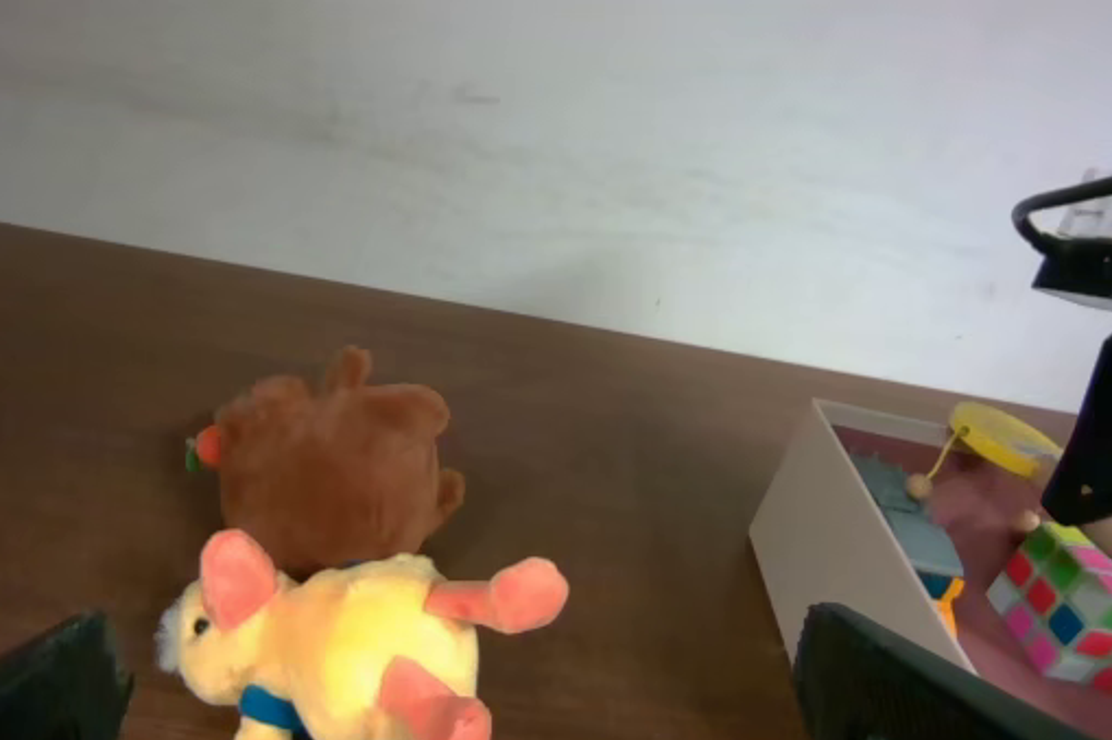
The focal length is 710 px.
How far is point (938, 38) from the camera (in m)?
0.505
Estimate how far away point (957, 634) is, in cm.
36.5
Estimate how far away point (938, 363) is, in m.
0.628
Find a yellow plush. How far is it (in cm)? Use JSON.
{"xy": [341, 655], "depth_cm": 21.9}
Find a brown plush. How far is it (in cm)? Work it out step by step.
Location: (341, 492)
Opposite edges: (224, 509), (447, 424)
Span in pixels = √((447 - 224)² + (509 - 424)²) = 239 px
Actual span ≈ 10.2 cm
Distance = focal length · actual span / span in pixels = 710 · 10.2 / 239 = 30.3 cm
